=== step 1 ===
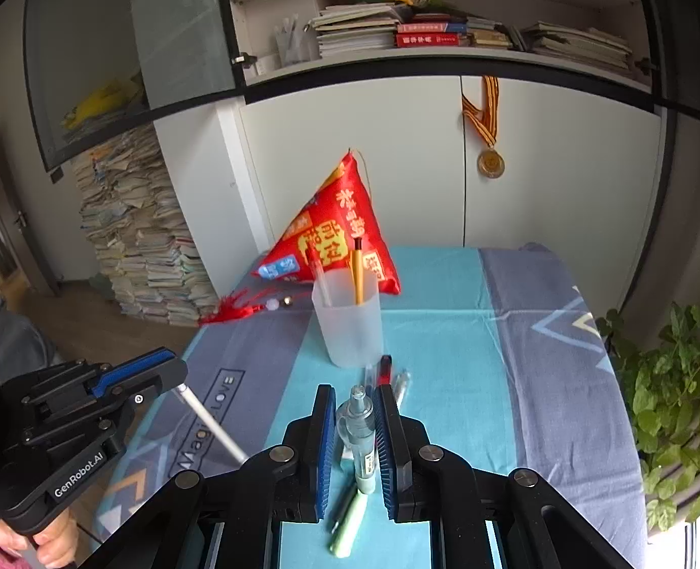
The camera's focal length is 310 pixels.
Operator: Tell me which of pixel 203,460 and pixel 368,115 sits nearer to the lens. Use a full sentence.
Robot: Between pixel 203,460 and pixel 368,115, the one more in the foreground is pixel 203,460.
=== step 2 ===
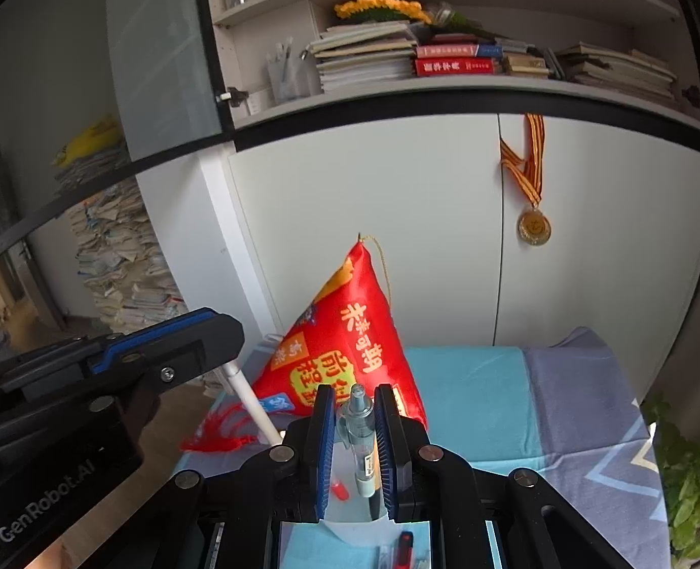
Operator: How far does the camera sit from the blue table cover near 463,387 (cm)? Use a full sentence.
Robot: Relative to the camera, the blue table cover near 463,387 sits at a depth of 35.3cm.
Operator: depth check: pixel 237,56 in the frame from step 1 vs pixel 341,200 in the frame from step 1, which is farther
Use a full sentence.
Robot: Measured from the camera, the farther of pixel 237,56 in the frame from step 1 and pixel 341,200 in the frame from step 1 is pixel 237,56 in the frame from step 1.
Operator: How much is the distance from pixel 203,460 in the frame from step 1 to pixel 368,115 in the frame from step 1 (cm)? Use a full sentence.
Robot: Going straight from pixel 203,460 in the frame from step 1 to pixel 368,115 in the frame from step 1 covers 68.1cm.
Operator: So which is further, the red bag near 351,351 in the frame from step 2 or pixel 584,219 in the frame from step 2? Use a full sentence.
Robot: Depth comparison of the red bag near 351,351 in the frame from step 2 and pixel 584,219 in the frame from step 2: the farther is pixel 584,219 in the frame from step 2.
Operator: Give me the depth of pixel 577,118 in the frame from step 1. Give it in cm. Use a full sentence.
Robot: The scene depth at pixel 577,118 in the frame from step 1 is 47.2cm.
